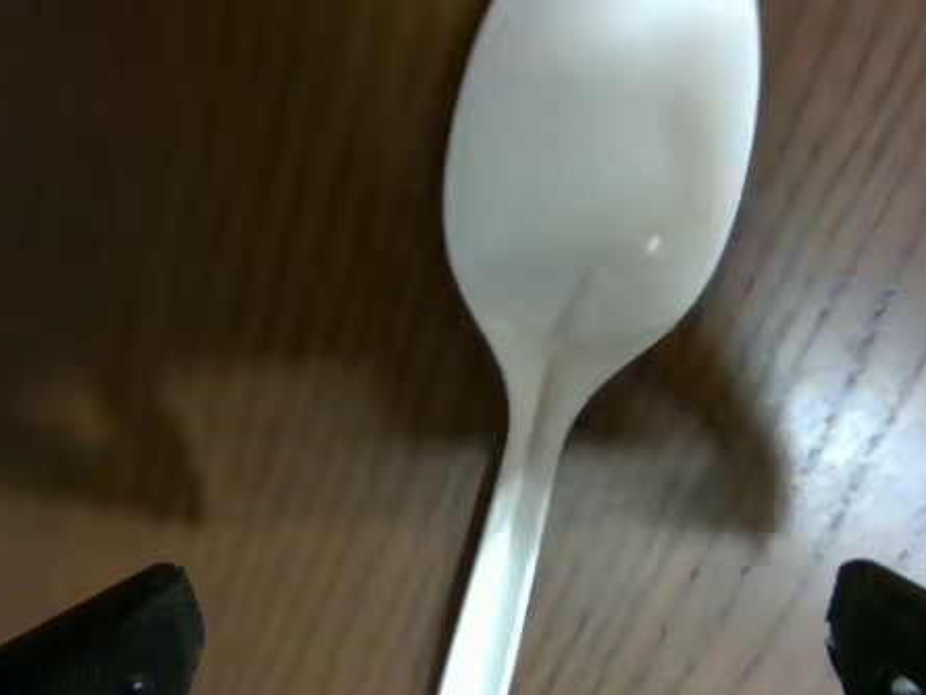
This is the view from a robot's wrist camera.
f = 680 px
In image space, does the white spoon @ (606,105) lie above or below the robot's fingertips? above
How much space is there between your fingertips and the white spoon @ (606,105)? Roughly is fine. 7 centimetres
